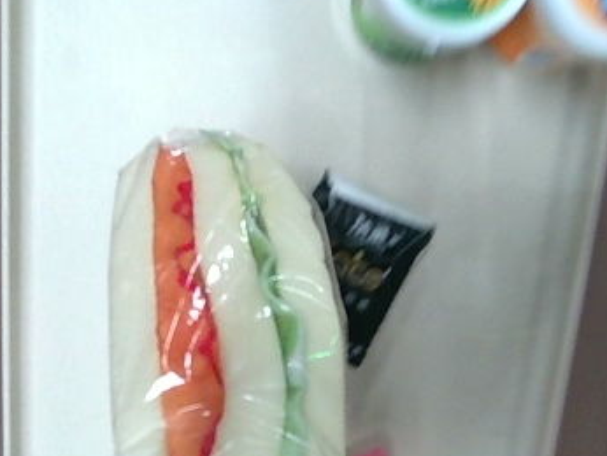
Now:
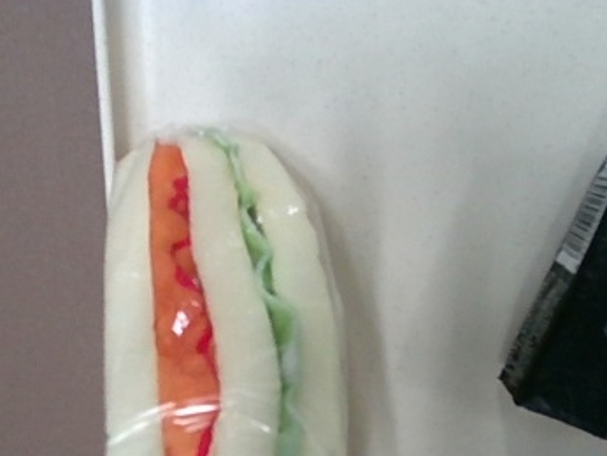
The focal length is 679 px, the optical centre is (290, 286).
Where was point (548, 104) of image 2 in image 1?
[290, 138]
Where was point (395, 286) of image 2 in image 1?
hidden
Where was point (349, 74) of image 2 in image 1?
[168, 107]
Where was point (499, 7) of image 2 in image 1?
[262, 76]
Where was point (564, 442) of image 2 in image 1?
hidden
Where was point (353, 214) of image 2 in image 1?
hidden
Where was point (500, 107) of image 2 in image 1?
[261, 137]
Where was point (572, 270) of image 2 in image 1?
hidden
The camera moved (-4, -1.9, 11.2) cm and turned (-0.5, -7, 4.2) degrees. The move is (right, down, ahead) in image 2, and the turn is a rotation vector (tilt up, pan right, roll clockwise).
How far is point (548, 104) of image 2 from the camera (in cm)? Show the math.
Same point in image 1: (290, 138)
Lens distortion: small
Without the rotation = (290, 138) rotated by (0.5, 7, -4.2) degrees = (362, 128)
Parallax in x = 362 - 548 = -186 px
Pixels from centre = 362 - 290 = 72 px
Depth = (focal length * move right - pixels from centre * move ahead) / parallax = (679 * (-4) - 72 * 11.2) / (-186) = (-2716 - 806.4) / (-186) = -3522.4 / (-186) = 18.9 cm
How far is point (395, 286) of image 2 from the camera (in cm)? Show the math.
Same point in image 1: hidden, so can't triangulate
Depth by eye ≈ 20.3 cm
